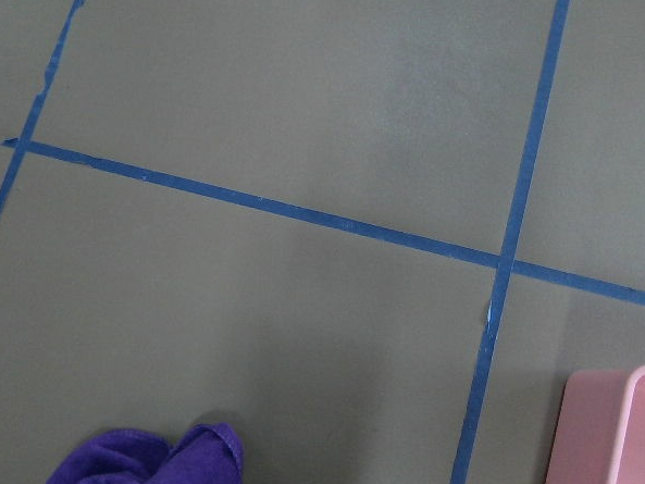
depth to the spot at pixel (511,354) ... 36.1 centimetres
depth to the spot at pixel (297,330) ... 37.7 centimetres
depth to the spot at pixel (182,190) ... 40.3 centimetres
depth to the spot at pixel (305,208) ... 39.2 centimetres
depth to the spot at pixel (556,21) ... 40.1 centimetres
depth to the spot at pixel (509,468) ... 34.8 centimetres
